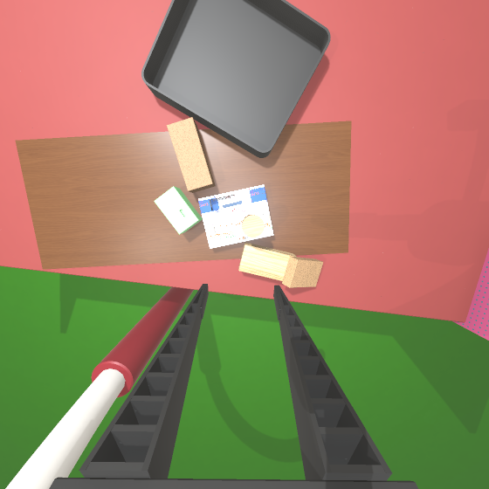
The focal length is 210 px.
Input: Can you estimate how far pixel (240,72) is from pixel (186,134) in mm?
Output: 152
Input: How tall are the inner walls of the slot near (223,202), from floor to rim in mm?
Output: 15
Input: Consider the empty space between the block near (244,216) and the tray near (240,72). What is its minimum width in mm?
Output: 51
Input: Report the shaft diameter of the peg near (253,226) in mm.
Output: 36
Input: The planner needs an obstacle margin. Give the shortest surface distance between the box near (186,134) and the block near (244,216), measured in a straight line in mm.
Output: 16
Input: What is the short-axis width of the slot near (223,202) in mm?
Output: 21
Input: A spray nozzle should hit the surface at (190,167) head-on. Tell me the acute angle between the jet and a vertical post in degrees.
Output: 0
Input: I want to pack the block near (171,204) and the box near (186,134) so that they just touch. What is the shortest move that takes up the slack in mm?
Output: 15
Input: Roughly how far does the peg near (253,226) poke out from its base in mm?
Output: 64
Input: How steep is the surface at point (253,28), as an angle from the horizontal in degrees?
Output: 0
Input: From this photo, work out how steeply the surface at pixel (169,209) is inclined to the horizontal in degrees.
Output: 0
